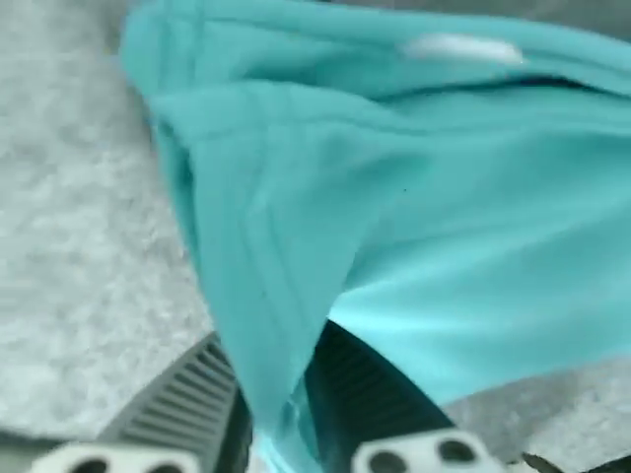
Please tell me whether the surface at 576,395 or the surface at 575,450 is farther from the camera. Tell me briefly.
The surface at 575,450.
Need depth of the surface at 89,307 from the camera. Roughly is fine. Tell me briefly.
I'd estimate 14 cm.
Let me know the depth of the surface at 425,449. Roughly is fine. Tell me briefly.
Around 7 cm.
